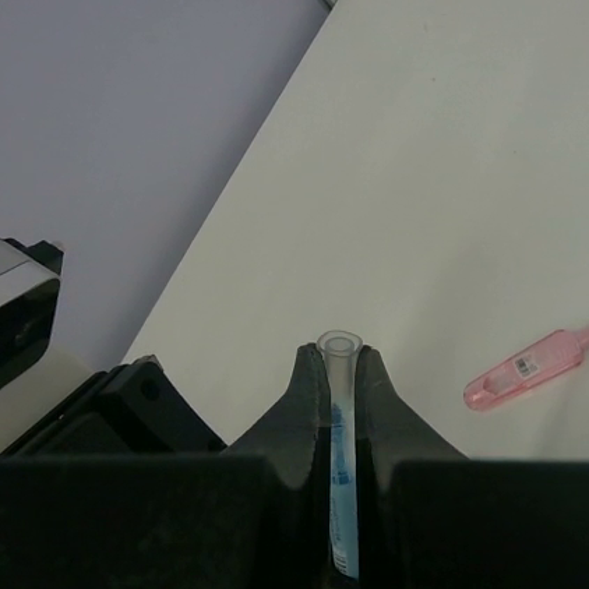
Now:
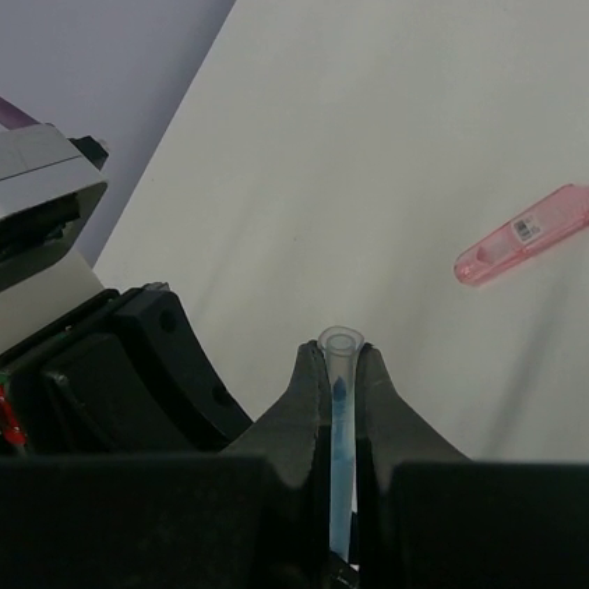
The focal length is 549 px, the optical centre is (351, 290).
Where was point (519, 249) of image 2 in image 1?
[520, 383]
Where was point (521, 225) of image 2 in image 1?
[521, 363]
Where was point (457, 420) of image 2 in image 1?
hidden
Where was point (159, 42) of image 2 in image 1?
[195, 157]
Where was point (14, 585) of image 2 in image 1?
on the gripper
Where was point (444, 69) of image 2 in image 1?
[453, 211]
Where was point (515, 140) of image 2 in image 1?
[515, 283]
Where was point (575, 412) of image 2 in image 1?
hidden
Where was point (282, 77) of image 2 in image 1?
[308, 199]
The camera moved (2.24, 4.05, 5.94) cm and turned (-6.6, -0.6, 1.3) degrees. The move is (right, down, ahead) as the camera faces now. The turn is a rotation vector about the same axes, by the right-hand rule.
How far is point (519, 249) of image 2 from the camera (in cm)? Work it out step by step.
Match in image 1: (520, 383)
Lens distortion: small
Without the rotation = (520, 383) rotated by (6.6, 0.6, -1.3) degrees = (526, 315)
Parallax in y = 315 − 249 = 66 px
Pixels from centre = 315 − 290 = 25 px
Depth = (focal length × move down − pixels from centre × move ahead) ÷ parallax = (549 × 4.05 − 25 × 5.94) ÷ 66 = (2223.45 − 148.5) ÷ 66 = 2074.95 ÷ 66 = 31.4 cm
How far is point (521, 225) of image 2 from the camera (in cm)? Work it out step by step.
Match in image 1: (521, 363)
Lens distortion: small
Without the rotation = (521, 363) rotated by (6.6, 0.6, -1.3) degrees = (527, 296)
Parallax in y = 296 − 225 = 71 px
Pixels from centre = 296 − 290 = 6 px
Depth = (focal length × move down − pixels from centre × move ahead) ÷ parallax = (549 × 4.05 − 6 × 5.94) ÷ 71 = (2223.45 − 35.64) ÷ 71 = 2187.81 ÷ 71 = 30.8 cm
